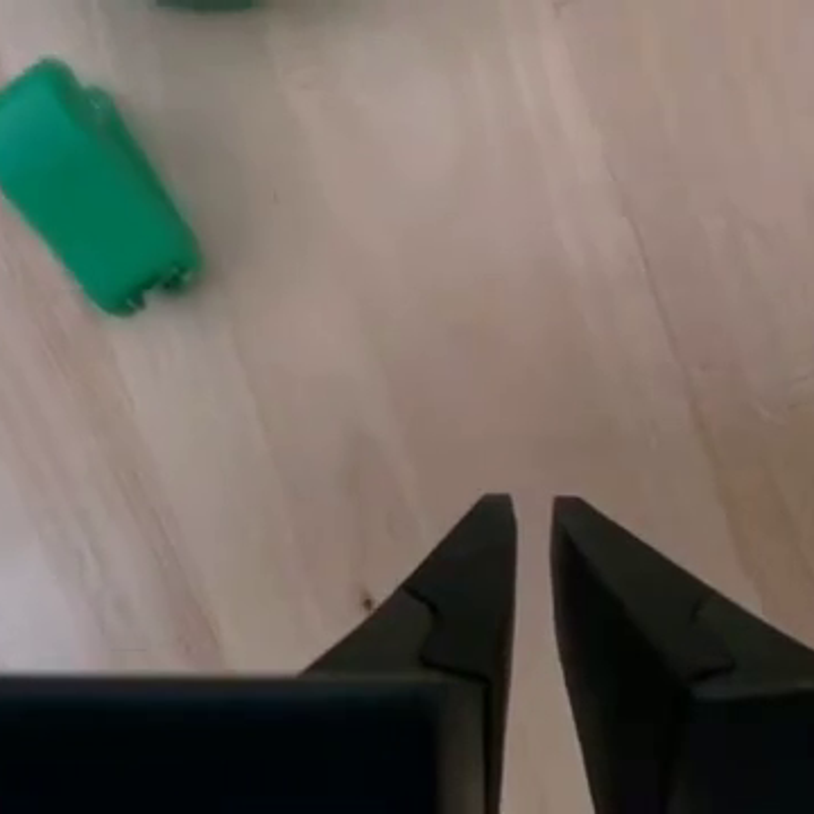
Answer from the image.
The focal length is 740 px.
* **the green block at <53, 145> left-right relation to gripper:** left
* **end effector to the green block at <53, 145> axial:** 2.3 cm
